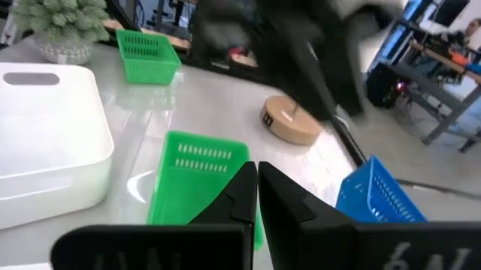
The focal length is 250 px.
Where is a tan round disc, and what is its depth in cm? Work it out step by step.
Location: (286, 119)
Opposite edges: (265, 102), (313, 142)
Apparent span = √((313 − 265)² + (142 − 102)²) = 62 px
Physical span ≈ 13.3 cm
Distance = focal length × physical span / apparent span = 250 × 13.3 / 62 = 53.6 cm
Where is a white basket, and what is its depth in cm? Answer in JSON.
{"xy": [55, 137], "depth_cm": 33.2}
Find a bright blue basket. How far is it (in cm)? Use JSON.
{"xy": [383, 195], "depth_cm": 34.9}
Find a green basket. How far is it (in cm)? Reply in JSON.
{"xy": [162, 64], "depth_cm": 48.5}
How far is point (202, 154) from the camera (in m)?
0.346
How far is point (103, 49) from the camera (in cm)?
55.6
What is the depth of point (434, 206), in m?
2.037
